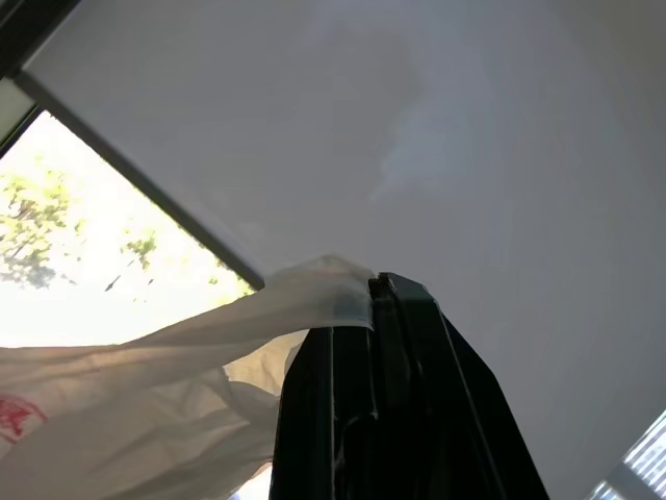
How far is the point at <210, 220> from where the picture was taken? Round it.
62cm.
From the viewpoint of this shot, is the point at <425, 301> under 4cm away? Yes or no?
No.
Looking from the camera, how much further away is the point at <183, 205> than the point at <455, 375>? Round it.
56cm.
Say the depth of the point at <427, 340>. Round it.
7cm.
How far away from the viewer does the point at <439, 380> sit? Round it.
6cm.
